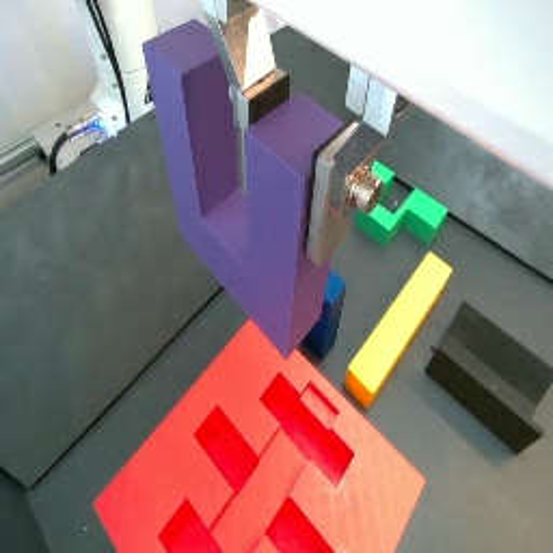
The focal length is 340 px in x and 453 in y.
1. Does this frame include the board? True or false?
True.
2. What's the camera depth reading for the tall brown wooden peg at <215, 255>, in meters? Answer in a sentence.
I'd need a view that shows the tall brown wooden peg, and this one doesn't.
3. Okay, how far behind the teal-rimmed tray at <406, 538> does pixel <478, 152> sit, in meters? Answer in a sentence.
This photo doesn't show any teal-rimmed tray.
